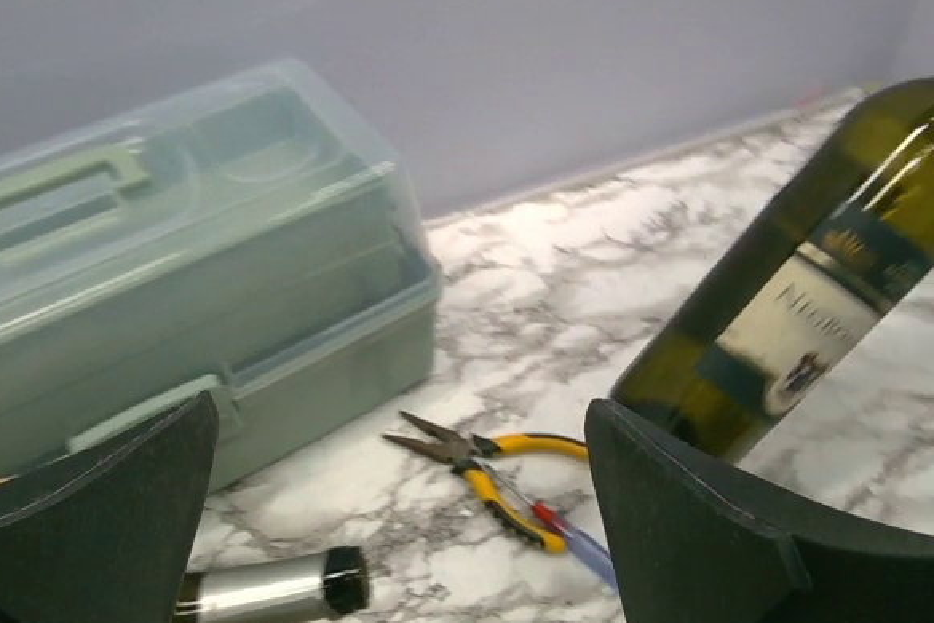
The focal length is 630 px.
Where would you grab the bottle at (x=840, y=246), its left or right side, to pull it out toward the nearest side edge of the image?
right

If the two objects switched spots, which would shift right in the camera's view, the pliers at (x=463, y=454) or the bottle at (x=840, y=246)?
the pliers

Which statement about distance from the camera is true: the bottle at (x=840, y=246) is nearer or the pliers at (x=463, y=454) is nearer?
the bottle is nearer

